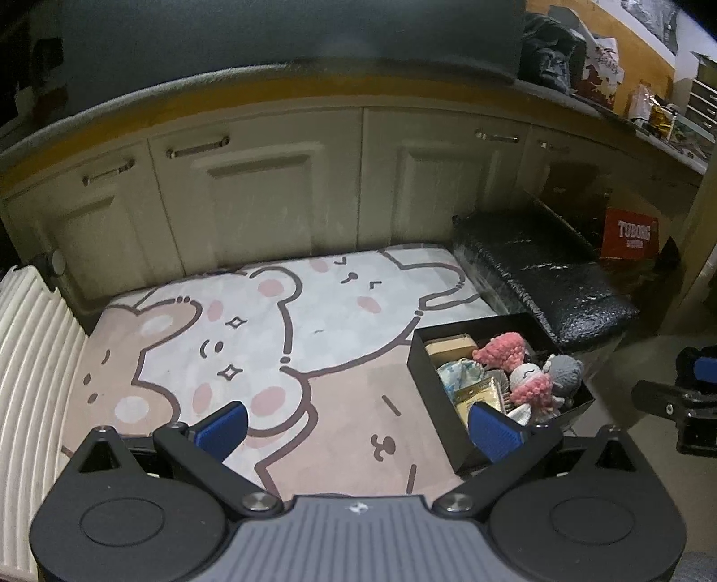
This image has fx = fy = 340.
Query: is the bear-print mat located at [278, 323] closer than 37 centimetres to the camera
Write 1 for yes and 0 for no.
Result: 0
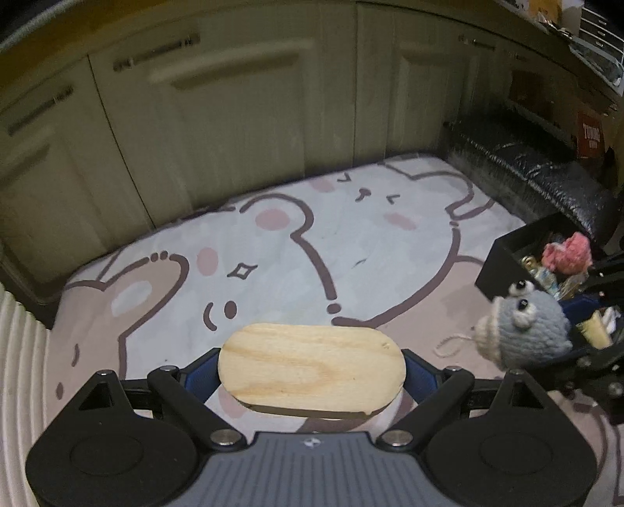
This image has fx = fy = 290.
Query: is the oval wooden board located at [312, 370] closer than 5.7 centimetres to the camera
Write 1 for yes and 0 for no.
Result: 0
